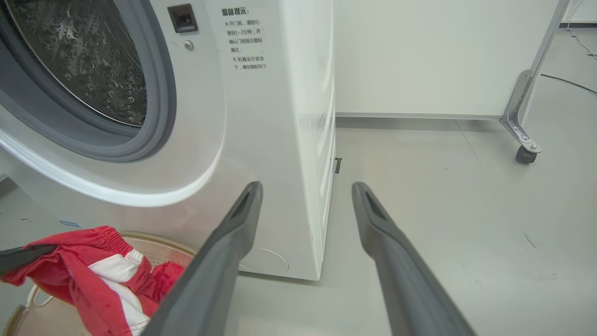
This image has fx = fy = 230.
Prompt: Checking: how far is point 383,160 from my camera right now? Report lengths in centimeters.
Response: 66.2 cm

Prompt: Depth estimate for point 43,270, please. Report lengths in centimeters.
Response: 22.5 cm

Prompt: How far off is point 543,21 from whoever took this picture? Report lengths in centimeters.
Response: 50.9 cm

Prompt: How far is point 97,26 from me, looking through this camera? Report lengths in centimeters.
Response: 42.7 cm

Prompt: Please tell me the depth of point 516,205 as seen from the camera. Report lengths in centimeters.
Response: 49.9 cm

Prompt: Distance between point 43,270 and point 383,160 please
Report lengths in centimeters.
Response: 69.1 cm

Prompt: Compare the depth of point 173,176 and point 550,82. Which is farther?
Response: Point 550,82

